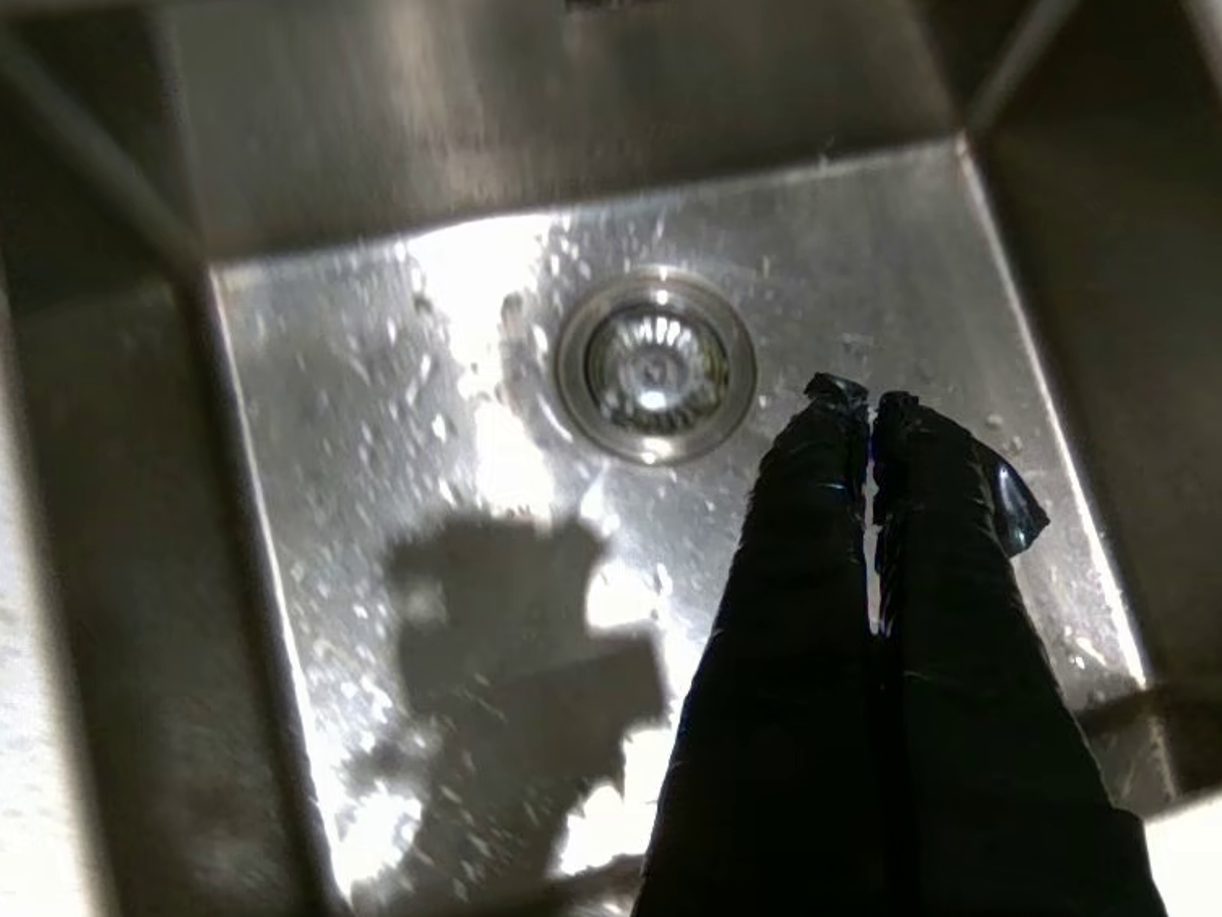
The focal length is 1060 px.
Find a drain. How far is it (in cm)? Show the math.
Position in the image: (651, 357)
Opposite edges: (568, 411), (740, 326)
Span in the image = sqrt((740 - 568)^2 + (411 - 326)^2) = 192 px
Real span: about 11.4 cm
Depth = focal length * real span / span in the image = 1060 * 11.4 / 192 = 62.9 cm
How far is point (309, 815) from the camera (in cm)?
55.0
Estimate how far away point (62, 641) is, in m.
0.353
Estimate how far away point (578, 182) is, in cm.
59.9
